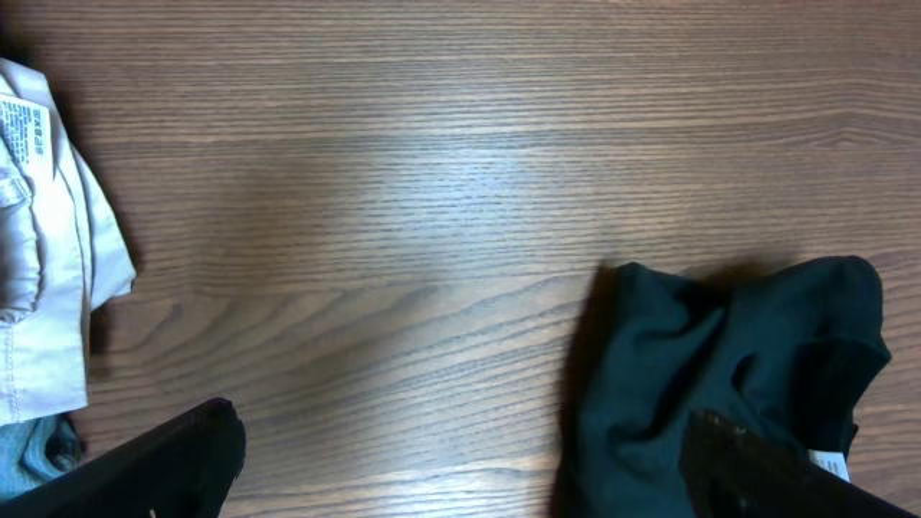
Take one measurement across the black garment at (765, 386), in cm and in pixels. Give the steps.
Actual size ~ 17.1 cm
Endpoints: (586, 392), (868, 384)
Size in pixels = sqrt((868 - 586)**2 + (392 - 384)**2) = 282 px
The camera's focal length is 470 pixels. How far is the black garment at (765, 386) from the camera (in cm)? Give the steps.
Distance from the camera = focal length * actual size / size in pixels = 470 * 17.1 / 282 = 28.5 cm
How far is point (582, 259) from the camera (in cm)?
30.5
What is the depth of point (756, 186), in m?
0.323
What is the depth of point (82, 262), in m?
0.230
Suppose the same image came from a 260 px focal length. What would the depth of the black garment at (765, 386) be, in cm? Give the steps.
Distance from the camera = focal length * actual size / size in pixels = 260 * 17.1 / 282 = 15.8 cm
